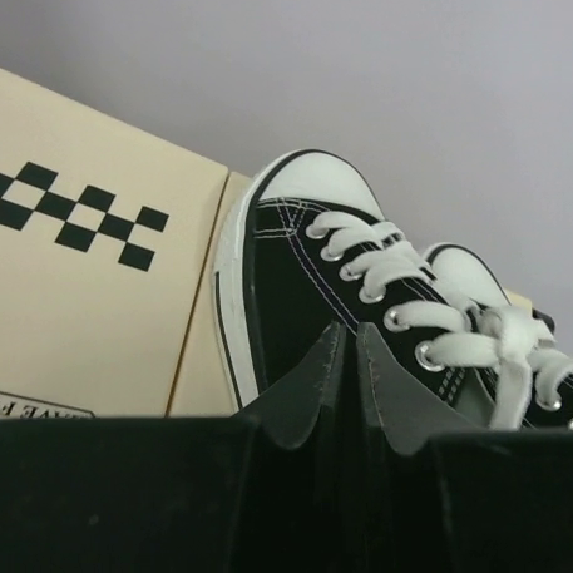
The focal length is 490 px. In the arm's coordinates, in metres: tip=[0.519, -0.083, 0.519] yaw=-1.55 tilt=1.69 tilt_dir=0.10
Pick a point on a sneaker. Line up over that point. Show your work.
Sneaker: pixel (571, 403)
Spot straight below the gripper: (259, 434)
Offset right in the image: about 0.099 m
Offset up in the image: about 0.010 m
Image right, in the arm's axes = (cos(yaw), sin(yaw)) = (cos(-1.55), sin(-1.55)) = (0.021, -1.000)
Image up, in the arm's axes = (-sin(yaw), cos(yaw)) = (1.000, 0.021)
Move = offset right * image right + offset up * image up = 0.099 * (0.021, -1.000) + 0.010 * (1.000, 0.021) = (0.012, -0.099) m
Goal = tip + move = (0.519, -0.083) + (0.012, -0.099) = (0.531, -0.182) m
Length of the move = sqrt(0.012^2 + (-0.099)^2) = 0.100 m
Lined up already (within 0.02 m)? 0.100 >= 0.02, so no
